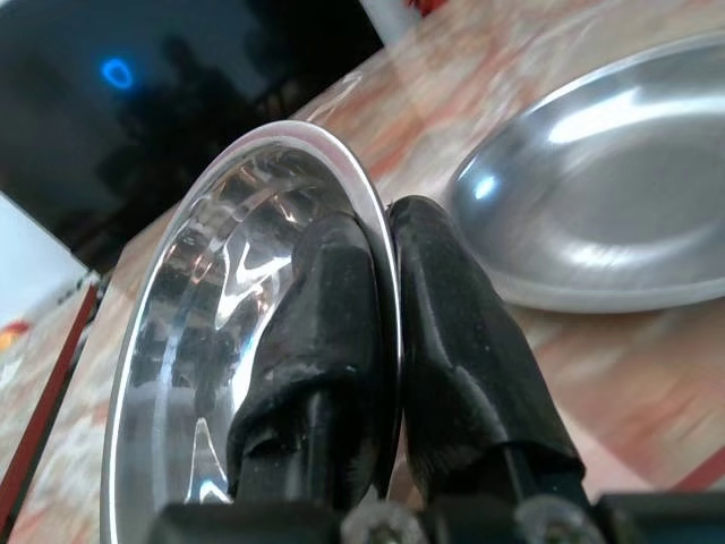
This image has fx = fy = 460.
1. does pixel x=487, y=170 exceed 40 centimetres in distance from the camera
Nope
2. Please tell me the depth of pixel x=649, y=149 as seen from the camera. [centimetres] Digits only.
24.3
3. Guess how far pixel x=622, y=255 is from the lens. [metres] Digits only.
0.206
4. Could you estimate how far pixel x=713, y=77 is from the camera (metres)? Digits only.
0.236
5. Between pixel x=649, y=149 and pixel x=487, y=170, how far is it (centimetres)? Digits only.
8.4
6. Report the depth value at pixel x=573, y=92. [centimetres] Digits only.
27.7
